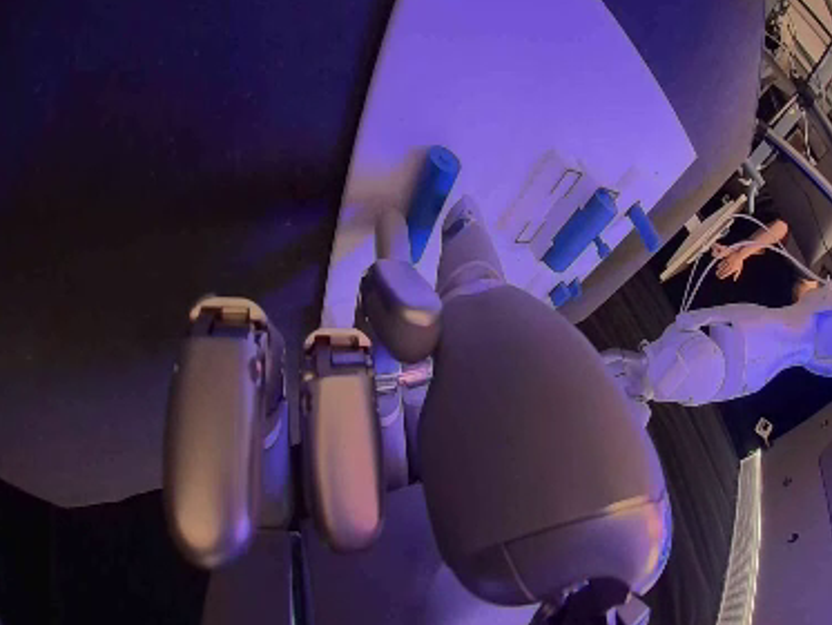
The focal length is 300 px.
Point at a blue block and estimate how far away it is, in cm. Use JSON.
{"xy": [583, 228], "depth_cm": 19.3}
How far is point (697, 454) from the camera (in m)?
1.58
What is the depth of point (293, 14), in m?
0.06
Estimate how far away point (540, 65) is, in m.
0.11
